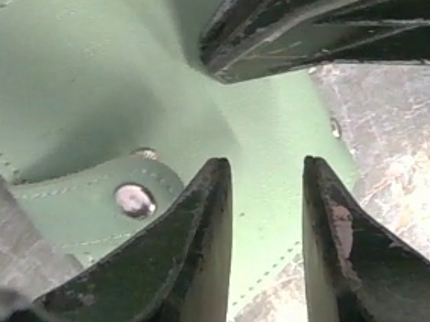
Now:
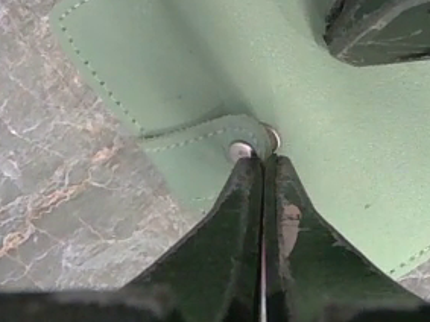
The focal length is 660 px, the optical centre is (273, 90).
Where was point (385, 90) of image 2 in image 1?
[243, 111]
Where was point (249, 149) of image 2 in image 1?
[137, 188]
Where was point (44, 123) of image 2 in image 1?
out of view
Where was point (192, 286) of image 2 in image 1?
on the gripper
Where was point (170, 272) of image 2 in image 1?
on the gripper
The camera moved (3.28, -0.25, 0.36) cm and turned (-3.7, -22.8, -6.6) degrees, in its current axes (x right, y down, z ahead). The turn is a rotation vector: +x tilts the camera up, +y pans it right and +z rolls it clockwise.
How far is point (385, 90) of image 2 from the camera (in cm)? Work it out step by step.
Same point in image 1: (243, 111)
Lens distortion: small
With the camera's turn undone = (243, 111) rotated by (3.7, 22.8, 6.6) degrees = (515, 80)
Parallax in x = 515 - 385 = 130 px
Pixels from centre = 515 - 273 = 242 px
Depth = (focal length * move right - pixels from centre * move ahead) / parallax = (660 * 3.28 - 242 * 0.36) / 130 = (2164.8 - 87.12) / 130 = 2077.68 / 130 = 16.0 cm
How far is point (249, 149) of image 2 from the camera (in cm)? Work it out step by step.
Same point in image 1: (137, 188)
Lens distortion: small
With the camera's turn undone = (137, 188) rotated by (3.7, 22.8, 6.6) degrees = (395, 143)
Parallax in x = 395 - 249 = 146 px
Pixels from centre = 395 - 273 = 122 px
Depth = (focal length * move right - pixels from centre * move ahead) / parallax = (660 * 3.28 - 122 * 0.36) / 146 = (2164.8 - 43.92) / 146 = 2120.88 / 146 = 14.5 cm
